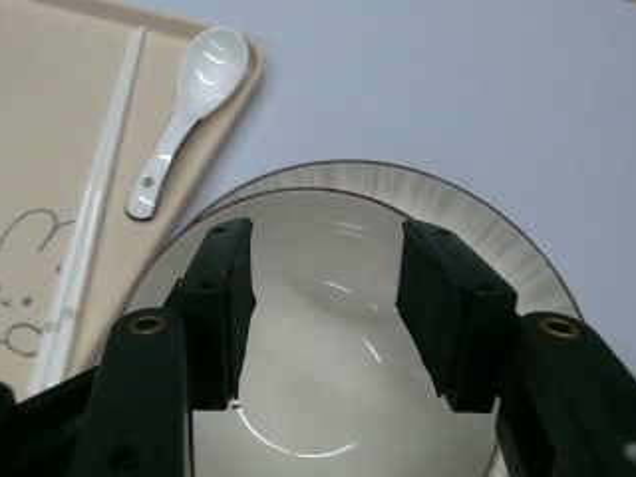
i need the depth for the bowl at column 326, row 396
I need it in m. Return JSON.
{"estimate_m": 0.188}

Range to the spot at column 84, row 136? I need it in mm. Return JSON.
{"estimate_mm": 254}

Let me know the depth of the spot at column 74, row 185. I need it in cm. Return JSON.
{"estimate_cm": 23.8}

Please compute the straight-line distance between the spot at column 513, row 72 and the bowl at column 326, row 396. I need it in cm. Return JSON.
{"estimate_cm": 24.0}

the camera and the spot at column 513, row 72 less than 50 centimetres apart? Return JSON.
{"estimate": true}

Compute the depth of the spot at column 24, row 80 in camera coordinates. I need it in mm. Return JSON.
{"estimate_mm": 275}

